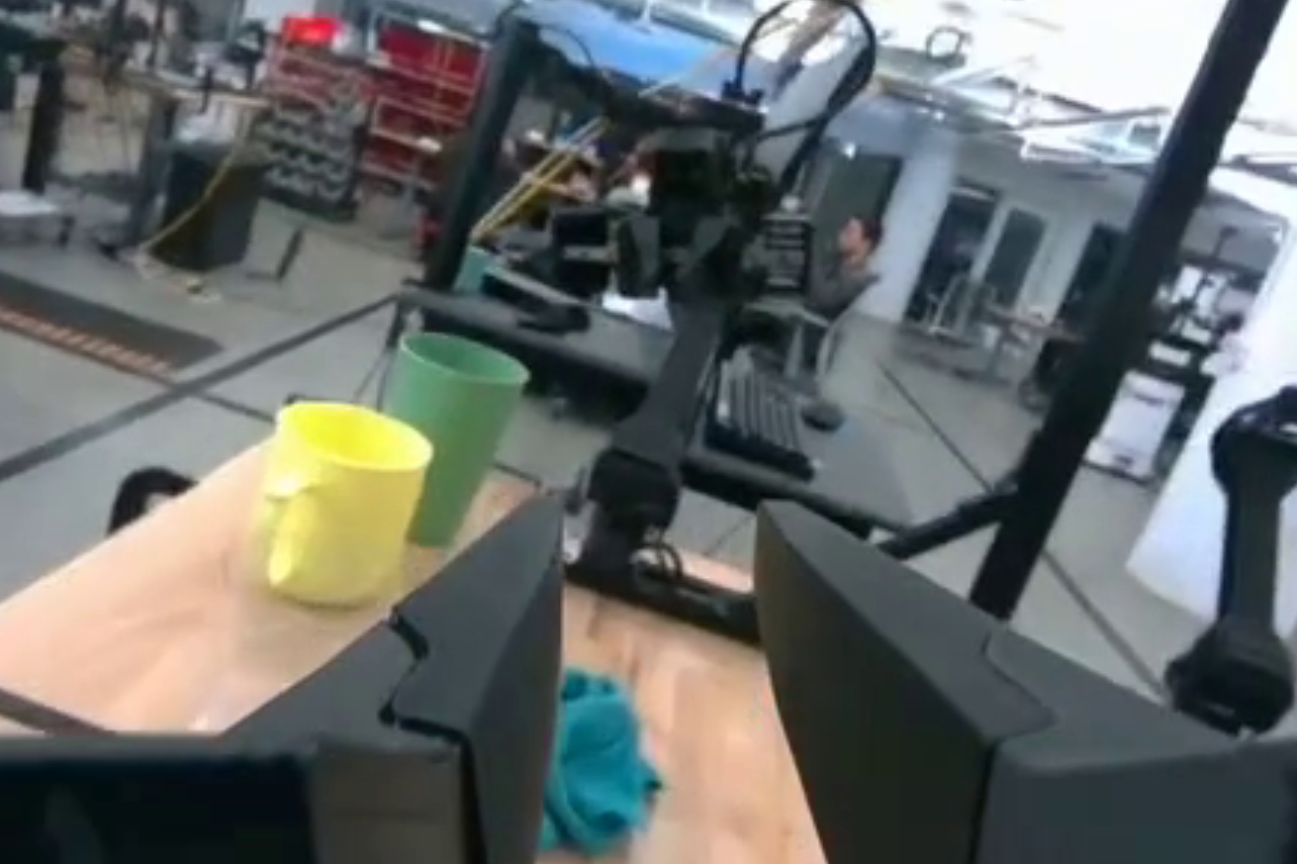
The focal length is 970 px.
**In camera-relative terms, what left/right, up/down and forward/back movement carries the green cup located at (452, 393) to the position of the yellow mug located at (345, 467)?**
Left by 0.04m; down by 0.03m; back by 0.14m

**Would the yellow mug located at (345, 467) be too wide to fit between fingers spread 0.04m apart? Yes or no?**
Yes

